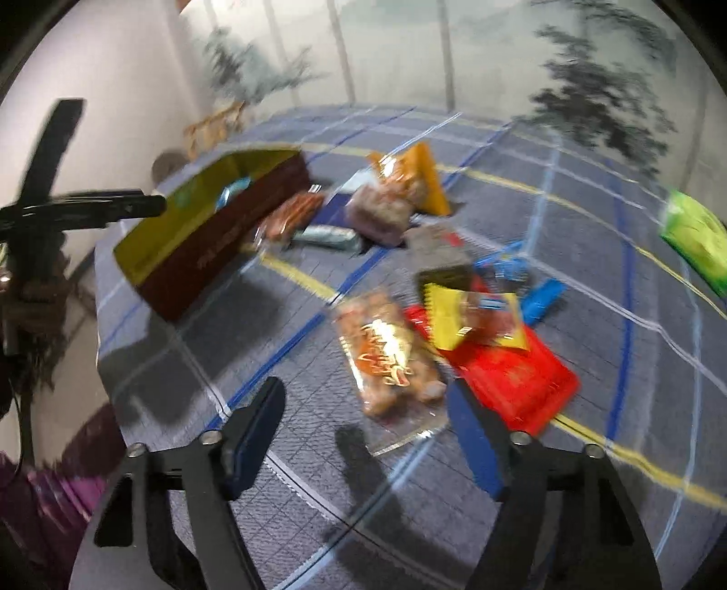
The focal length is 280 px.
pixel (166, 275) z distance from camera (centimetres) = 19.8
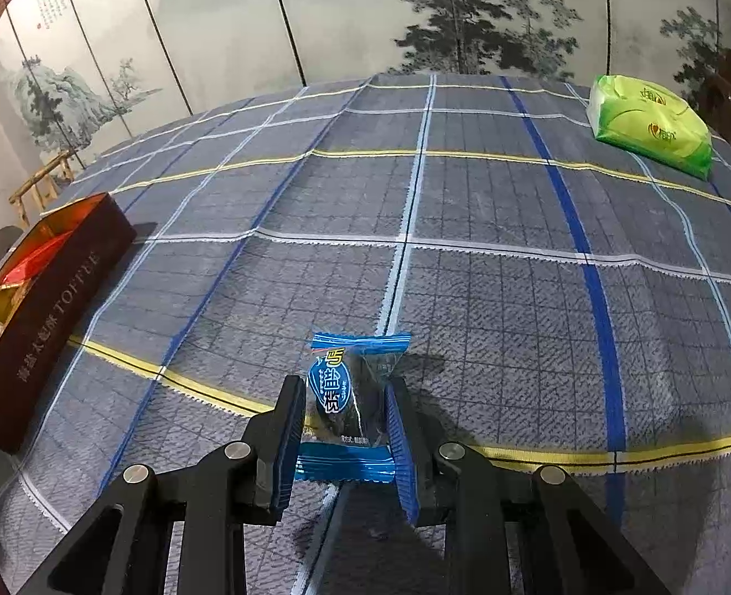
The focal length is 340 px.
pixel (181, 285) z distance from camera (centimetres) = 19.7
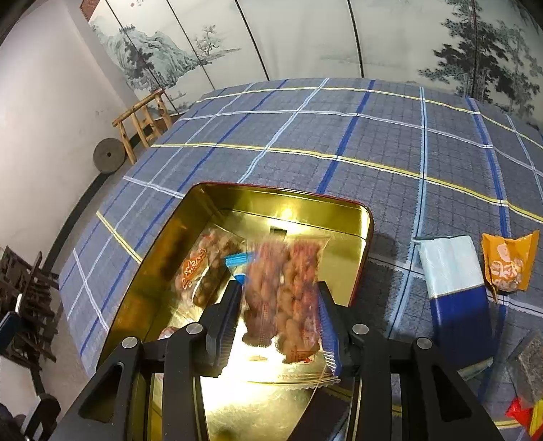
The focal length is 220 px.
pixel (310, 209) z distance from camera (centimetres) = 17.7
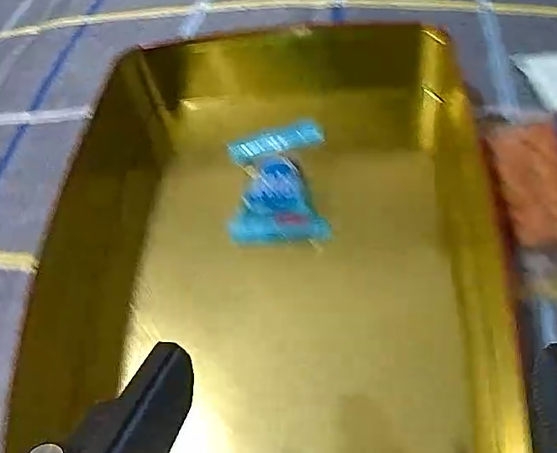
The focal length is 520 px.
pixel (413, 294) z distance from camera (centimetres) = 21.4
